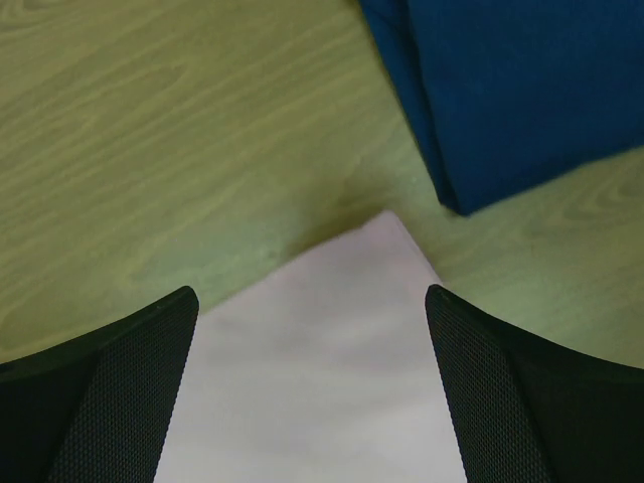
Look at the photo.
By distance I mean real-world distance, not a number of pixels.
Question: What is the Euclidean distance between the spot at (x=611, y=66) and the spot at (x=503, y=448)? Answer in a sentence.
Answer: The real-world distance between the spot at (x=611, y=66) and the spot at (x=503, y=448) is approximately 16.9 centimetres.

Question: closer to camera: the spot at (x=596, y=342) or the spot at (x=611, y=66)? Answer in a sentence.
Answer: Between the spot at (x=596, y=342) and the spot at (x=611, y=66), the one more in the foreground is the spot at (x=611, y=66).

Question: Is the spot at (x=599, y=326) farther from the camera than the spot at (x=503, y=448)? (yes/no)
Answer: yes

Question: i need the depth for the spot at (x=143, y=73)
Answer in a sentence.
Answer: In this image, the depth of the spot at (x=143, y=73) is roughly 22.2 centimetres.

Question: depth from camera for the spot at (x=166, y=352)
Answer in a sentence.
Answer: The spot at (x=166, y=352) lies at roughly 12.1 centimetres from the camera.

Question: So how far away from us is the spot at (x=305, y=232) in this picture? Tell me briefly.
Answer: The spot at (x=305, y=232) sits 22.0 centimetres from the camera.

